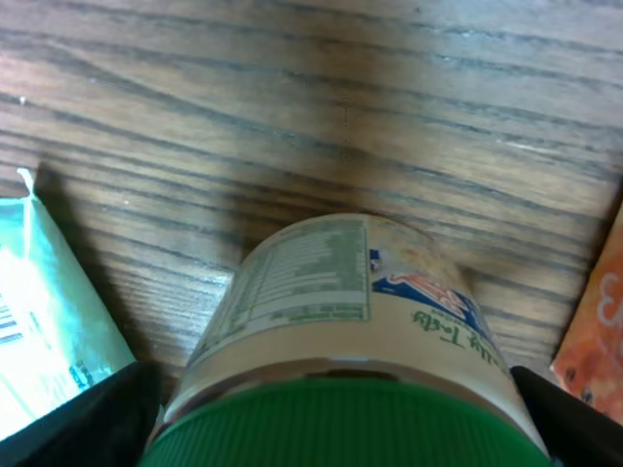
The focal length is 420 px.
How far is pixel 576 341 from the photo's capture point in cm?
10.8

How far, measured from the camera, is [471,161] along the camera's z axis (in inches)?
3.96

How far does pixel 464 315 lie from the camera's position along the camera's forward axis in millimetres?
73

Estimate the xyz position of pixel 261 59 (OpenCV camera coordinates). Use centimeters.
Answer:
(-1.1, -4.0, 9.6)

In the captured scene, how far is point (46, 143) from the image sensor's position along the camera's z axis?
10.9 centimetres

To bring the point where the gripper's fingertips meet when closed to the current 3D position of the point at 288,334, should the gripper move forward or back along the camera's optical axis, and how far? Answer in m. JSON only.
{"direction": "back", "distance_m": 0.033}

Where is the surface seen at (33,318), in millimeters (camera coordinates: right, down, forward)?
(-69, 21, 107)

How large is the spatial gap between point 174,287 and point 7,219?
0.143ft

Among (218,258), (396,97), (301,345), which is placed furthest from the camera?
(218,258)

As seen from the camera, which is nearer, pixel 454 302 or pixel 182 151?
pixel 454 302

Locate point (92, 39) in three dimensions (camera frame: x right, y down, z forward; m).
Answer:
(-0.050, -0.045, 0.098)

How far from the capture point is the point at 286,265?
82mm

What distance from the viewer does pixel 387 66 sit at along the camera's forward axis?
3.71 inches

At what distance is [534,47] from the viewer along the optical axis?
0.294 feet

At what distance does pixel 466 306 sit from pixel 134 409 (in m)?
0.068

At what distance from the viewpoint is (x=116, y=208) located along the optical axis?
4.51 inches

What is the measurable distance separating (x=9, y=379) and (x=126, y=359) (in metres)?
0.028

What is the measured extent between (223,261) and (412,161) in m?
0.057

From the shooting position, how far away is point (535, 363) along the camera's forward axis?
0.400ft

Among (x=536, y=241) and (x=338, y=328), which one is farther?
(x=536, y=241)

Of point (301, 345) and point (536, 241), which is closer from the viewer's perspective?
point (301, 345)

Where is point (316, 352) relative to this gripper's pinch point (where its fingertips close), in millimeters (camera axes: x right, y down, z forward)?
(-4, -18, -38)

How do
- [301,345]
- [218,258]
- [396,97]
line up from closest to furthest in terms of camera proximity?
[301,345], [396,97], [218,258]

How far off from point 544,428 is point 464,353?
0.093 ft

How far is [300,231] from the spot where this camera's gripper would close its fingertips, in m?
0.036

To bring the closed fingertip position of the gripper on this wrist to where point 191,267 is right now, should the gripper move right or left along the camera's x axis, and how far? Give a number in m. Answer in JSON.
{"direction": "left", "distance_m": 0.038}

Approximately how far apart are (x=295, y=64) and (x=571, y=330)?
0.101 meters
